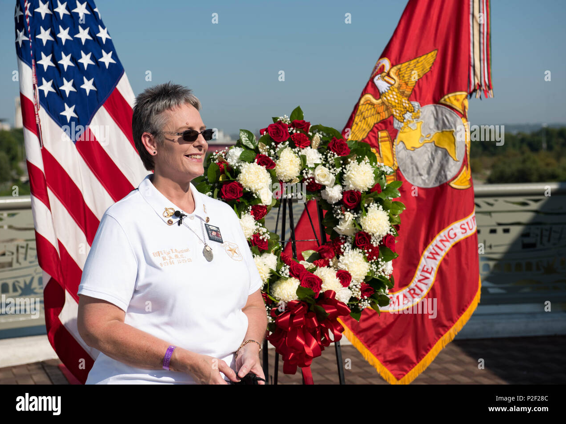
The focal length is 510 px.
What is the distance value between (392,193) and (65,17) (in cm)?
258

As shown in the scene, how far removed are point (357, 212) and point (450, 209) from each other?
1.61 metres

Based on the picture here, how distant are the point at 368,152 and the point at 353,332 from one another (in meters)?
1.93

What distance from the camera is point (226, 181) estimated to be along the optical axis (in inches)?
134

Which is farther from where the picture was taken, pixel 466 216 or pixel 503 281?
pixel 503 281

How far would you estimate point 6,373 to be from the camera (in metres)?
5.04

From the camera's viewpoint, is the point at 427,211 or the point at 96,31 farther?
the point at 427,211

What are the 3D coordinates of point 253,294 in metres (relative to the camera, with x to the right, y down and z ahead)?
(-0.14, 0.40, 2.47)

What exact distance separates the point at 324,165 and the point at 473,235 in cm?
203

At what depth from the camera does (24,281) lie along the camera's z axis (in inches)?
214

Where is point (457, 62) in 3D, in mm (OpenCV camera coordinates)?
(1625, -1392, 4769)

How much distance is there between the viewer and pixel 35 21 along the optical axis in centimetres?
338

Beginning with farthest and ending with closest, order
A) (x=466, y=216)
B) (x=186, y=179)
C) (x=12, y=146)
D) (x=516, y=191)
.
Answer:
(x=12, y=146), (x=516, y=191), (x=466, y=216), (x=186, y=179)

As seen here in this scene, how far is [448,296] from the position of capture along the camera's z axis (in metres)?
4.88

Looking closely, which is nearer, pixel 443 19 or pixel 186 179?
pixel 186 179

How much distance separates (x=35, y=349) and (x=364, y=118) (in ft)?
13.6

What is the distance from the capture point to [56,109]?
3.41 meters

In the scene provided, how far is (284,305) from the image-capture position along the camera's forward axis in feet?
10.9

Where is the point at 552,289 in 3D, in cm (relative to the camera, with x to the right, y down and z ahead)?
(331, 95, 630)

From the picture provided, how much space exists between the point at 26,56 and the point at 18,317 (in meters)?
3.37

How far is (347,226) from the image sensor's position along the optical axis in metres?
3.54

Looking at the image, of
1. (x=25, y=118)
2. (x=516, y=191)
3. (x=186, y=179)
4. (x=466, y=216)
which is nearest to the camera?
(x=186, y=179)

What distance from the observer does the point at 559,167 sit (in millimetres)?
45731
